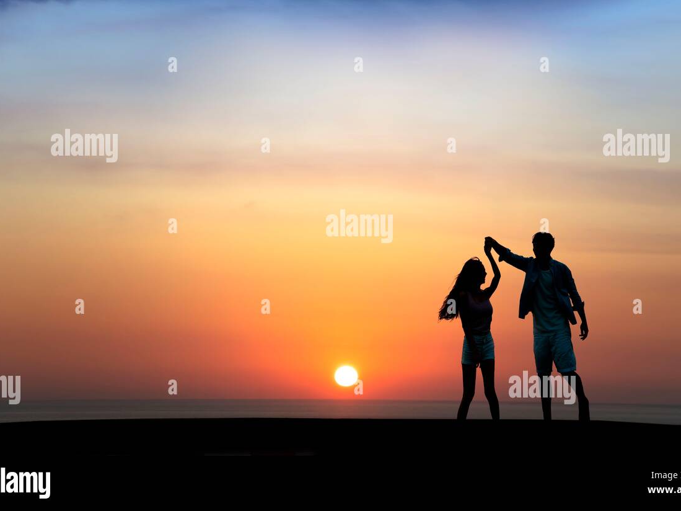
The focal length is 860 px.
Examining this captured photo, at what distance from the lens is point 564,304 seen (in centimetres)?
1119

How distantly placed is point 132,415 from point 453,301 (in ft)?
164

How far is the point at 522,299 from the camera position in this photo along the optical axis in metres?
11.5

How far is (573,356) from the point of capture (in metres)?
11.2

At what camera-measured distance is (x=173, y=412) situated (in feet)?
229

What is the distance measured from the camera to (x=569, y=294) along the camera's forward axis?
11.2 metres

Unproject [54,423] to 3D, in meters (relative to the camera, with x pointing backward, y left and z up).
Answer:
(-14.37, 4.74, -2.78)

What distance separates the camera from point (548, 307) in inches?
446

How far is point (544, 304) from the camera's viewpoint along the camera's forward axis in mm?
11349

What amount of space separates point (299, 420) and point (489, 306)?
4759mm

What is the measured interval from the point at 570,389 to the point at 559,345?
0.59 m

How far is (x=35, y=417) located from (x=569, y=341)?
181 ft

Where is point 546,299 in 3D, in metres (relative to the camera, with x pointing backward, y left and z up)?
(-11.32, -2.73, -0.58)

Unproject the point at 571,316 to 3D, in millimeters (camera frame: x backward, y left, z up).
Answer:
(-11264, -3036, -804)
